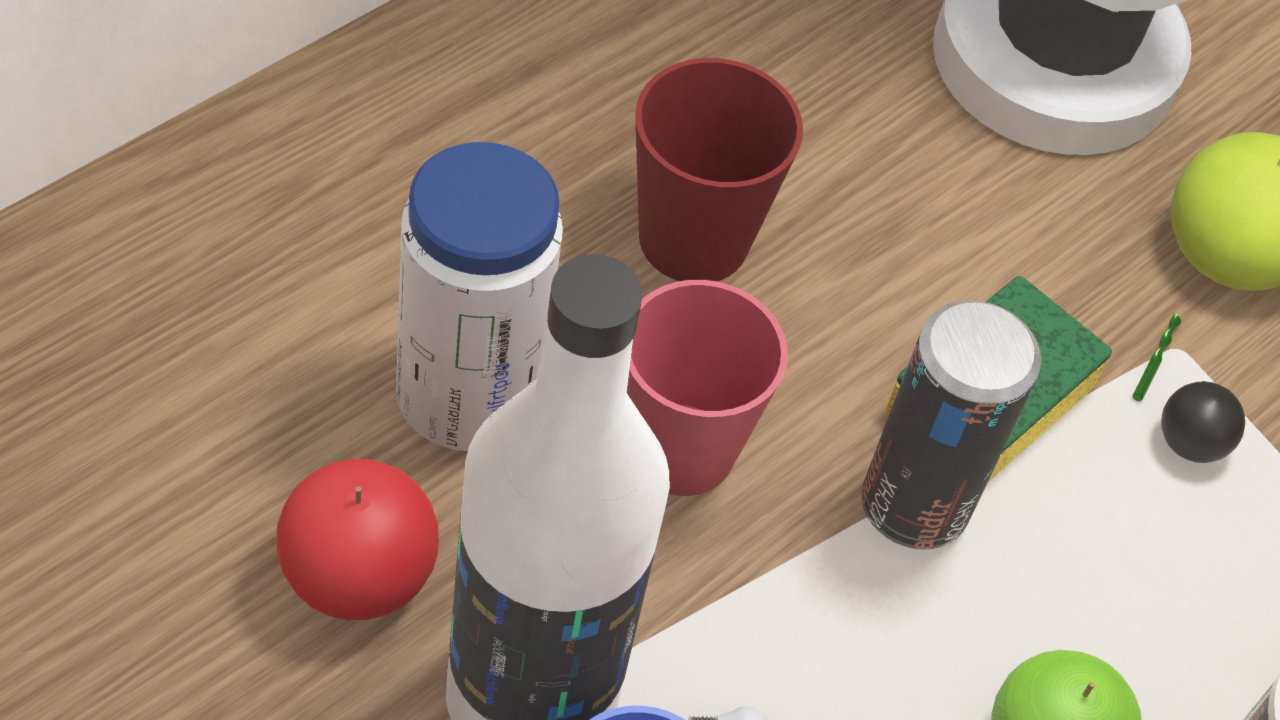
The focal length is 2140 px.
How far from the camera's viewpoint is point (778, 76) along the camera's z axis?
1.17 m

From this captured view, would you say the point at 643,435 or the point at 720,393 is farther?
the point at 720,393

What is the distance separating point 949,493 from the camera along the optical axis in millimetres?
960

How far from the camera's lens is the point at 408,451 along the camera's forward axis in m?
1.01

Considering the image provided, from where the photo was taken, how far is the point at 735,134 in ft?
3.52

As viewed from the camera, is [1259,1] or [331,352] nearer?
[331,352]

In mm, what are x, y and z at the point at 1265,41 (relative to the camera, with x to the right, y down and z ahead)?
(358, -182, 1225)

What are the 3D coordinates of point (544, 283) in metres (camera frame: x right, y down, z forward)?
(-0.041, -0.033, 0.918)

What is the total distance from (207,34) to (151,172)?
2.96 inches

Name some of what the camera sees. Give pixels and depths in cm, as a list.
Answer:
- ball (1203, 422): 102.3 cm
- jar (473, 286): 89.8 cm

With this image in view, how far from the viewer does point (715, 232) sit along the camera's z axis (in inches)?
40.75

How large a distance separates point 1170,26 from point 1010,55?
3.86 inches

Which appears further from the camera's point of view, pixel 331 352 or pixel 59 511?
pixel 331 352

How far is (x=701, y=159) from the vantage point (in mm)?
1089

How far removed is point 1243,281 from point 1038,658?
10.53 inches

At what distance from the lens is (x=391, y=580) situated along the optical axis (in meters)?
0.91

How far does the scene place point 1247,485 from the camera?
41.26 inches

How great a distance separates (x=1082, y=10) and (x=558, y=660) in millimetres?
482
